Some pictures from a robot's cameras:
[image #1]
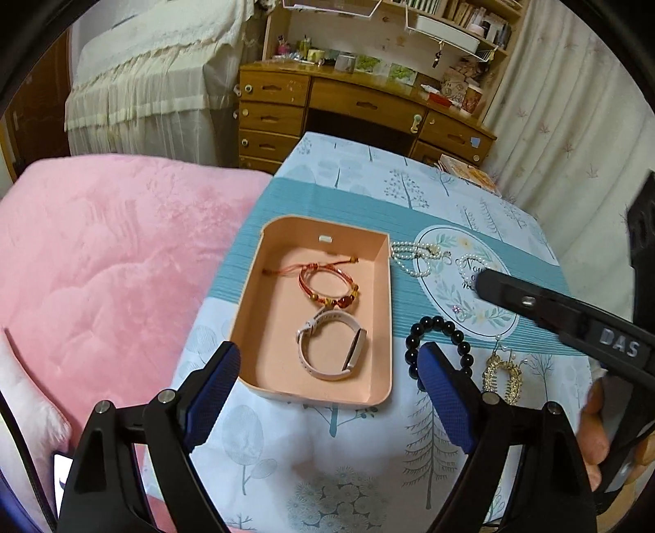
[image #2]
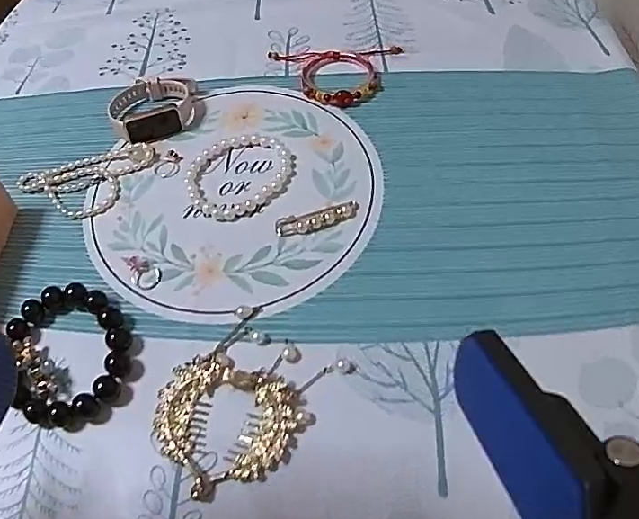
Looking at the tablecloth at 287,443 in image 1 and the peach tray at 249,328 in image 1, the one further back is the peach tray.
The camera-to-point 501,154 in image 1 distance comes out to 816 mm.
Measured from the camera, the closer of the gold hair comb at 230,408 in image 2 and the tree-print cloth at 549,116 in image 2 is the gold hair comb.
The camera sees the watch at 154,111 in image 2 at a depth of 378 mm.
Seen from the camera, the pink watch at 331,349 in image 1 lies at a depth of 230 mm.
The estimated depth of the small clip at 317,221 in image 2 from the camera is 340 mm.
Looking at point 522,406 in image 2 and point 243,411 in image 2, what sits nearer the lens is point 522,406 in image 2.
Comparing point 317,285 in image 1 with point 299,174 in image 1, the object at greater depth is point 299,174 in image 1.
